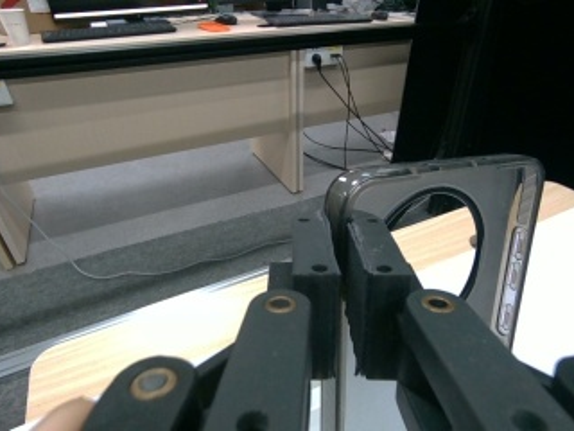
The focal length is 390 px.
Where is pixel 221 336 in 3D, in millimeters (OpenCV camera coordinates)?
(-67, 125, 404)

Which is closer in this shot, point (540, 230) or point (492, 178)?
point (492, 178)

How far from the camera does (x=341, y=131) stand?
8.292ft

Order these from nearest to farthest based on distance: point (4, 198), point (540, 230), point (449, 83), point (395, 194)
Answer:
point (395, 194)
point (540, 230)
point (449, 83)
point (4, 198)

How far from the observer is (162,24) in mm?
1523

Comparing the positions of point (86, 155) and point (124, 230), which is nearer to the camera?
point (86, 155)

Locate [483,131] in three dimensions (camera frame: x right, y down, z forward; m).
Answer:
(0.714, -0.303, 1.380)

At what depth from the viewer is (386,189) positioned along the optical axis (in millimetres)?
120

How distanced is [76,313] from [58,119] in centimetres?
66.3

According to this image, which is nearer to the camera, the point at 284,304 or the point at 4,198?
the point at 284,304

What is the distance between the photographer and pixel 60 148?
55.65 inches

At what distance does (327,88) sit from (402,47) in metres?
0.388

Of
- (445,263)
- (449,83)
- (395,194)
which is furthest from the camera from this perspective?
(449,83)

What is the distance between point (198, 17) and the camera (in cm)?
168.3

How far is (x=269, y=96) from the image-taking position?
1.614 m

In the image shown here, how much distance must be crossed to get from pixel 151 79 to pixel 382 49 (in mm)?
962

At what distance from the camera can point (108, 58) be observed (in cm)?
98.9

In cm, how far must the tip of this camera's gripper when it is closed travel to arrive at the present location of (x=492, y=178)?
6.9

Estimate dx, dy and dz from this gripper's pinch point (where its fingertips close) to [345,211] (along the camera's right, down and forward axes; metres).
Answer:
(0.003, -0.009, 0.003)

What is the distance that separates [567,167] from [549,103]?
0.659 ft

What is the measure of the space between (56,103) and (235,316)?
4.111 ft

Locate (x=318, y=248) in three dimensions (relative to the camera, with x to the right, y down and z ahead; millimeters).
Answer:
(7, 8, 89)

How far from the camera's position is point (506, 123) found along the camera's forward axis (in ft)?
4.204

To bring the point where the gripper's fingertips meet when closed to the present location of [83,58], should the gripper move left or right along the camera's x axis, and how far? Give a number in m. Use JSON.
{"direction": "left", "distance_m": 0.512}

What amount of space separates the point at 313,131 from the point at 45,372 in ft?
7.521

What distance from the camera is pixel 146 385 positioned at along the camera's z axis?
5.6 cm

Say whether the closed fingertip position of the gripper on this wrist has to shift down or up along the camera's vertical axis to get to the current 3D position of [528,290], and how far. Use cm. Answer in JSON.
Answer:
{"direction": "down", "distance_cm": 7.5}
